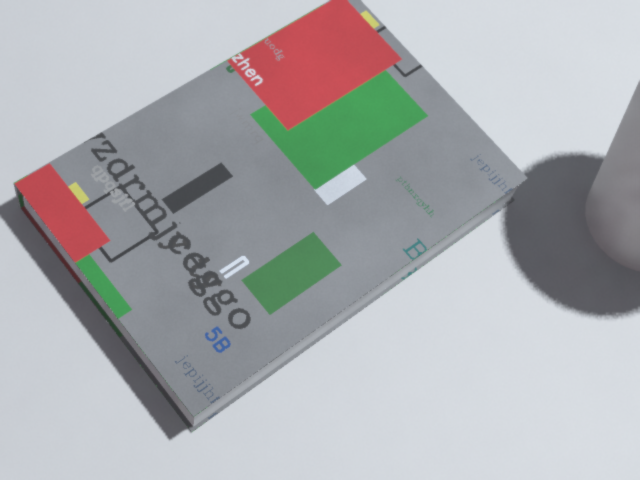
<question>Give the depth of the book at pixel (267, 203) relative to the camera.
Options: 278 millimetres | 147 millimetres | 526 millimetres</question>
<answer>526 millimetres</answer>
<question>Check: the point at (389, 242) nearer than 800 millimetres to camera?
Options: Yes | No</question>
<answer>Yes</answer>
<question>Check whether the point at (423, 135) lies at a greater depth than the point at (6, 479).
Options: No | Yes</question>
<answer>Yes</answer>
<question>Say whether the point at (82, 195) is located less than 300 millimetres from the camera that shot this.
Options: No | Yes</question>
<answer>No</answer>
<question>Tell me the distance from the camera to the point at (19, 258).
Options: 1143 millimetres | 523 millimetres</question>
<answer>523 millimetres</answer>
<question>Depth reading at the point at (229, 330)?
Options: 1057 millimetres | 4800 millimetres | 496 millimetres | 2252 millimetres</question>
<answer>496 millimetres</answer>
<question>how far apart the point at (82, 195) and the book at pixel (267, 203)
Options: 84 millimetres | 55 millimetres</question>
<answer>84 millimetres</answer>
